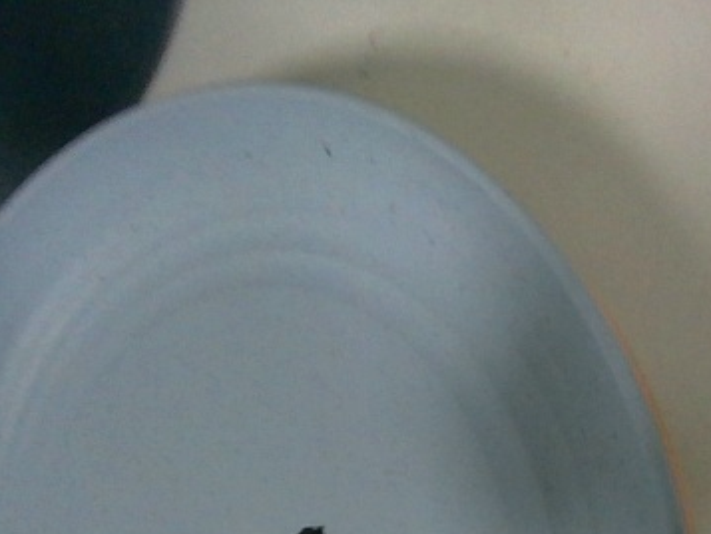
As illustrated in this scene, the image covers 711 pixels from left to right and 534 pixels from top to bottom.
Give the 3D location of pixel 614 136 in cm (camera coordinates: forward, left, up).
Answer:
(17.5, -5.8, 2.9)

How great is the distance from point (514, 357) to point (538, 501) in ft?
0.10

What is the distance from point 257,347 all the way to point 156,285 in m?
0.04

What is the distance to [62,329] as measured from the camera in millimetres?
238

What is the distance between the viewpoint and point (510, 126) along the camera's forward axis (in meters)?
0.19

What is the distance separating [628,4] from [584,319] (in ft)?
0.27

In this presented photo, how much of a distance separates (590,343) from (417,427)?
0.05m

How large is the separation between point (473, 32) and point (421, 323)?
7.5 centimetres

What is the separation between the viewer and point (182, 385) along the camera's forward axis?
21.6 cm

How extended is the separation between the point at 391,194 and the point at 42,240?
10.9 centimetres

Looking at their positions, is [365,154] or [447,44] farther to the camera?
[447,44]

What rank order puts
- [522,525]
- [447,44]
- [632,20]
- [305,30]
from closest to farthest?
1. [522,525]
2. [632,20]
3. [447,44]
4. [305,30]

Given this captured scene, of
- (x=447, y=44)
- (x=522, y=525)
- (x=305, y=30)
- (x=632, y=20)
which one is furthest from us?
(x=305, y=30)

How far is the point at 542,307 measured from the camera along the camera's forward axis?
0.15 meters

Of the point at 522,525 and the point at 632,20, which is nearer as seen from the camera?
the point at 522,525

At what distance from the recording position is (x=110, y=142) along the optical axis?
21.6 centimetres

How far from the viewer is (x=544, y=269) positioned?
14.5 cm

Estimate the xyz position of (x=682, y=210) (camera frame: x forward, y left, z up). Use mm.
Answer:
(163, -69, 12)

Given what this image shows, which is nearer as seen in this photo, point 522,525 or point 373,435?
point 522,525

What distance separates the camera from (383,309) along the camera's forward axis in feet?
0.61

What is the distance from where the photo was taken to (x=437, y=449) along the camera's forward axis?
17.3cm

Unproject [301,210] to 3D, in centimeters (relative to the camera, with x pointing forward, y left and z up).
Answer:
(19.7, 1.3, 1.3)

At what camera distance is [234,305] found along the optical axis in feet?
0.69
